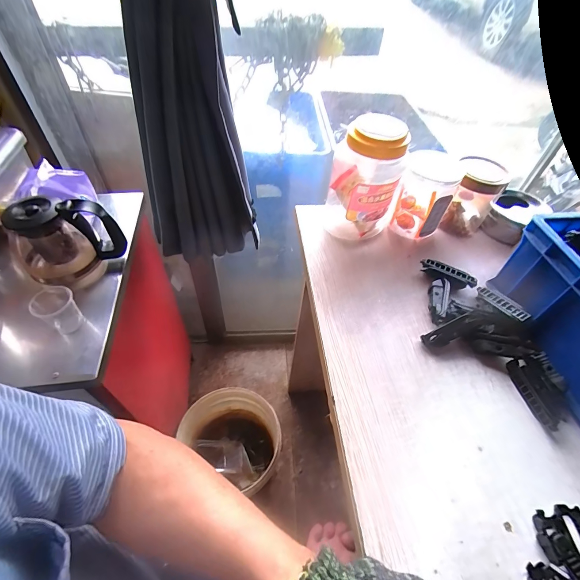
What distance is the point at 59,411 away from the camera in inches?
10.65

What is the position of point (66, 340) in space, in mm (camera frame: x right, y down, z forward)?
(-320, 72, 454)

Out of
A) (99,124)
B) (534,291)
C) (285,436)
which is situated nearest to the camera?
(534,291)

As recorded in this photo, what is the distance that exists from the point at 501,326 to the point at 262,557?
0.379 m

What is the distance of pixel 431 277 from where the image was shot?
47.4 centimetres

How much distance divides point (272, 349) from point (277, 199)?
571 mm

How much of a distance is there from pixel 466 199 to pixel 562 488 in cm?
44.6

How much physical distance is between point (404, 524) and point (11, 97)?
0.906 metres

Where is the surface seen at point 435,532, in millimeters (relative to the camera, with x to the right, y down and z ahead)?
(132, 220, 287)

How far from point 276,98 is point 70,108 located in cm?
47.2

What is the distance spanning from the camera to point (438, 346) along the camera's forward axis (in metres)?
0.403

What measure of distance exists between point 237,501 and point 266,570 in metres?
0.060

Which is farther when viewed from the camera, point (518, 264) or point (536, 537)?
point (518, 264)

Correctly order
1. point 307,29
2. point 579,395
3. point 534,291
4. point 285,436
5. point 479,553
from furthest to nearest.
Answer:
point 285,436
point 307,29
point 534,291
point 579,395
point 479,553

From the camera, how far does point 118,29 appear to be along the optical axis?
66.0cm

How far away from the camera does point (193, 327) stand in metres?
1.240

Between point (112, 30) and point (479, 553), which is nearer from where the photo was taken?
point (479, 553)

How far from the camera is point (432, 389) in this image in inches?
14.65

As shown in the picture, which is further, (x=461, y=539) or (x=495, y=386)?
(x=495, y=386)

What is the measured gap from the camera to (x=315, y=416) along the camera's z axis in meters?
1.075

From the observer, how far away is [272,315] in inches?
47.96

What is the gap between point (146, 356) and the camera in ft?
3.609

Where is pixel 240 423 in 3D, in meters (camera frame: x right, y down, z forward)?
(-0.167, 0.450, 1.071)
